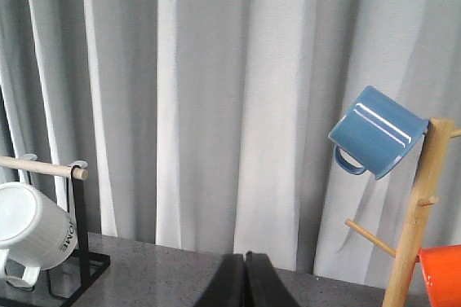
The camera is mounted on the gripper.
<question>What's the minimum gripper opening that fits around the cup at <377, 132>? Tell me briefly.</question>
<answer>Maybe 6.6 cm.</answer>
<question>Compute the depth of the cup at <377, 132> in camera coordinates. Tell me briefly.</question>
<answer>37.2 cm, roughly.</answer>
